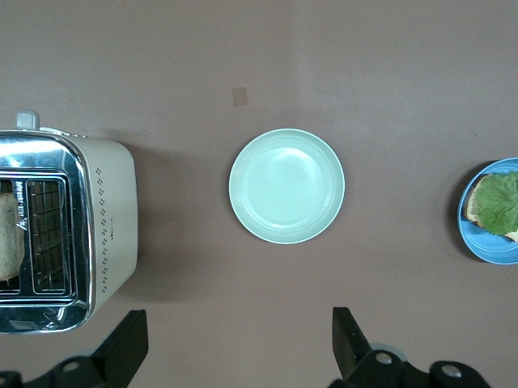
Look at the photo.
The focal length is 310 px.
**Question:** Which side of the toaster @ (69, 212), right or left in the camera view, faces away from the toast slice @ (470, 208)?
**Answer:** Left.

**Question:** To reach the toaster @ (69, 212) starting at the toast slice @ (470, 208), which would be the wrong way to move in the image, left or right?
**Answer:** Right.

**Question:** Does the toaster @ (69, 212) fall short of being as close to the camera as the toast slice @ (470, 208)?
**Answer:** No.

